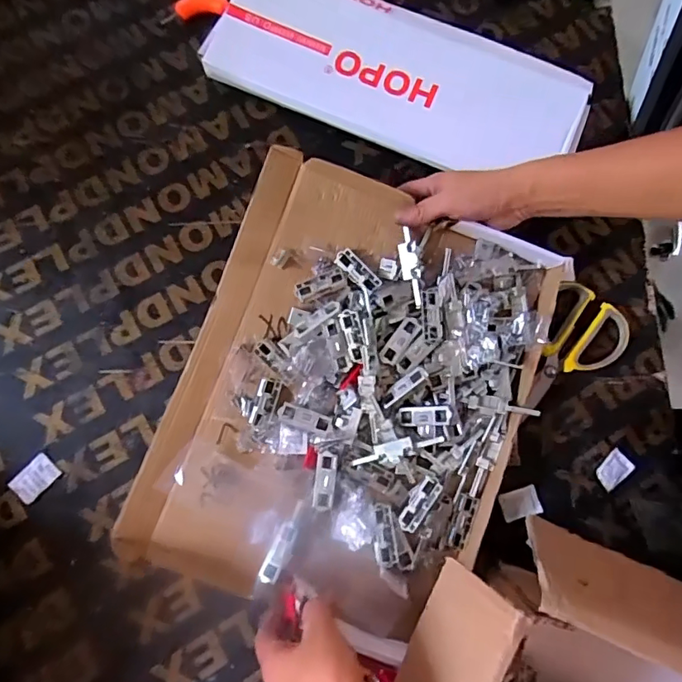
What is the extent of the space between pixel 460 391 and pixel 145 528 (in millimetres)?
326

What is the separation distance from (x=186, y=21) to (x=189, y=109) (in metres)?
0.116

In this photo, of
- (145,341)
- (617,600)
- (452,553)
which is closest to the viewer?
(617,600)

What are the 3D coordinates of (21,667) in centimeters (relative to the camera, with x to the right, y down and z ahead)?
(-30.8, 31.6, 54.5)

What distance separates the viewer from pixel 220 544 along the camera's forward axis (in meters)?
0.506

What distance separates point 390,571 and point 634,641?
0.200 metres

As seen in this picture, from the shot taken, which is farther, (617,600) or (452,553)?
(452,553)

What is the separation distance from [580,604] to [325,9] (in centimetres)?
59.7

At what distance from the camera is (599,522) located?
50.4cm

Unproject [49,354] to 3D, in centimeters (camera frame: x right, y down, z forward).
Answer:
(-29.9, 1.1, 55.5)

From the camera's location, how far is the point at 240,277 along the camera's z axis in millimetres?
524

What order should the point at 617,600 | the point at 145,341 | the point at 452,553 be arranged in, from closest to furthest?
the point at 617,600
the point at 452,553
the point at 145,341

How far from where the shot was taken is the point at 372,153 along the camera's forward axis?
573mm

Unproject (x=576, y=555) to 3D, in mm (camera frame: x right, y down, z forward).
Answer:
(192, 172, 413)

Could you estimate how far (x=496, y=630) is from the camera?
36.4 centimetres

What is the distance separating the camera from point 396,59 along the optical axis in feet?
1.740

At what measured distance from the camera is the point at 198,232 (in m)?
0.570

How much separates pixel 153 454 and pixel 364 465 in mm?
206

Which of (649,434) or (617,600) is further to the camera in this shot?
(649,434)

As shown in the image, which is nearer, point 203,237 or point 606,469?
point 606,469

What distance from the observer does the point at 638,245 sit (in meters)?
0.546

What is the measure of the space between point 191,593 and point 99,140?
0.493m

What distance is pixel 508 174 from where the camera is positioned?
0.451 meters
